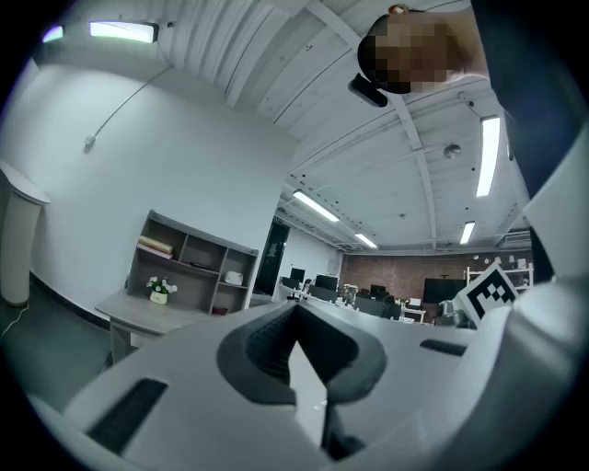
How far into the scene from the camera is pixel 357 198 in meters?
2.629

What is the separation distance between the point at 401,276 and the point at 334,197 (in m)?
3.846

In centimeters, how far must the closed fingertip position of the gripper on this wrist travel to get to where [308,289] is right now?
331.4

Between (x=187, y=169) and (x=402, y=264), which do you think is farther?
(x=402, y=264)

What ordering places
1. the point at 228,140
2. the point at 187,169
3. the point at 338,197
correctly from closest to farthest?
1. the point at 187,169
2. the point at 228,140
3. the point at 338,197

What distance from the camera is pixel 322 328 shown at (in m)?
0.078

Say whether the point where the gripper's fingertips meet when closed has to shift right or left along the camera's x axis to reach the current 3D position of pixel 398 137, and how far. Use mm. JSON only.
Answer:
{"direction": "right", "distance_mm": 1203}

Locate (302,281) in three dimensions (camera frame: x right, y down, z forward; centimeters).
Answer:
(19.1, 126.1, 367.0)

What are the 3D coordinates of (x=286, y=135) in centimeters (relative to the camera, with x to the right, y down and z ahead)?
(-11.2, -128.9, 157.3)

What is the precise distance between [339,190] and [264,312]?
278.7 cm

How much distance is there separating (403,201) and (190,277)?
3332mm

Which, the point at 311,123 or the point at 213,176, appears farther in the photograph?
the point at 311,123

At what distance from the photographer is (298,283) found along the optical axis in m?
3.579

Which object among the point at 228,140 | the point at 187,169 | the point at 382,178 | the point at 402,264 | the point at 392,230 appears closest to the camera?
the point at 187,169

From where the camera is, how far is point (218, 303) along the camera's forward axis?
0.993 meters

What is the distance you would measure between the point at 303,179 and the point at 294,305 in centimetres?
265.0

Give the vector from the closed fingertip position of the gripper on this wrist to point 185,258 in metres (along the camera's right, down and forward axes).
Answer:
(-0.833, 0.121, 0.768)

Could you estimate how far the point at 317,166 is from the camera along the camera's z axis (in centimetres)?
208.2

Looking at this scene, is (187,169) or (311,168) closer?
(187,169)

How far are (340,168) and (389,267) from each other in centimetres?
429.0

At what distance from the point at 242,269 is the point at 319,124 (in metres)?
1.811

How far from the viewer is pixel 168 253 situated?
2.332 feet

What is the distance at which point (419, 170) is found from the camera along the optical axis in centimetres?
151.4

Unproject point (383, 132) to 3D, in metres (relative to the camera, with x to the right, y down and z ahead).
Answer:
(1.020, -1.197, 1.230)

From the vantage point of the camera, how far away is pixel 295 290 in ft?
11.685

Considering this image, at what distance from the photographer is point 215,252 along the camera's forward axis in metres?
1.026

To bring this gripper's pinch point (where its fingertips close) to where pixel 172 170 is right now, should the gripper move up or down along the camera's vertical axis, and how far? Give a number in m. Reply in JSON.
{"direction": "up", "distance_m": 0.562}
